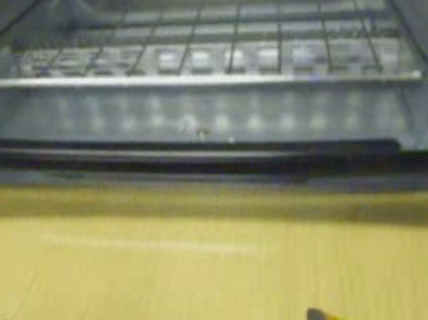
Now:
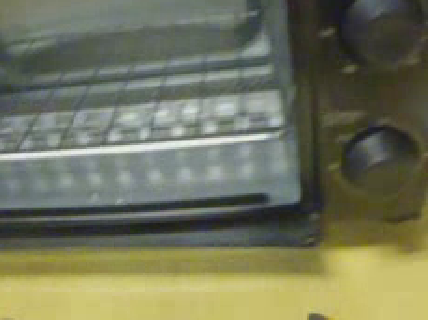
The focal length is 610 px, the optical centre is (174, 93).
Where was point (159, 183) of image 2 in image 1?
[272, 123]
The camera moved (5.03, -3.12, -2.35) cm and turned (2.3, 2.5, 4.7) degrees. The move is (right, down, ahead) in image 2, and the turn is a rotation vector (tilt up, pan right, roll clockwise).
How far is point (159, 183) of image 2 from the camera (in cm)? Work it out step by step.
Same point in image 1: (272, 123)
Lens distortion: too large to triangulate
Depth by eye ≈ 34.1 cm
